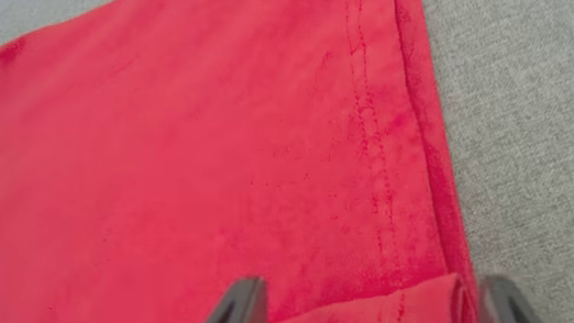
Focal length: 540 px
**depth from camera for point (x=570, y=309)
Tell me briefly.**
About 11.4 cm.

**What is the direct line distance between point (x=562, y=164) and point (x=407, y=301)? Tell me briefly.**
5.5 cm

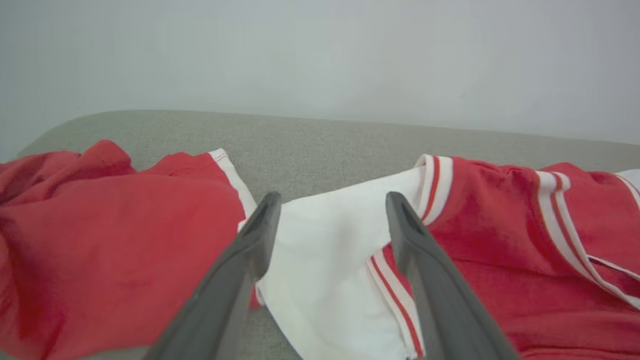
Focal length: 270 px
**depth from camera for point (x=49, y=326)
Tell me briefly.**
About 14.1 cm.

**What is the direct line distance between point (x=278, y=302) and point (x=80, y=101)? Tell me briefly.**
59.6 cm

